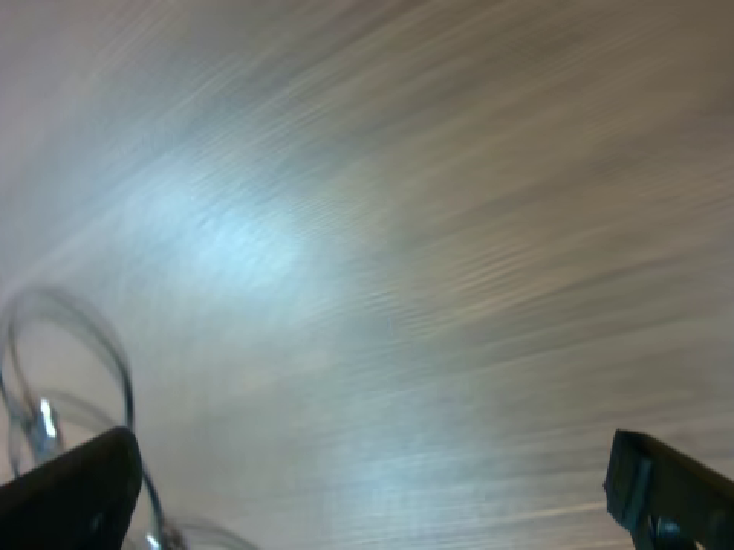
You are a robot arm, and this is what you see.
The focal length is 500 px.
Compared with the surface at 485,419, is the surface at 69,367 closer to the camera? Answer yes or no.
no
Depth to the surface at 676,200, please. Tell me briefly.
I'd estimate 20.3 cm.
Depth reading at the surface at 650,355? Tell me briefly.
The camera is 22.6 cm from the surface at 650,355.
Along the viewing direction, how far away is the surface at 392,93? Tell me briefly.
The surface at 392,93 sits about 23.3 cm away.
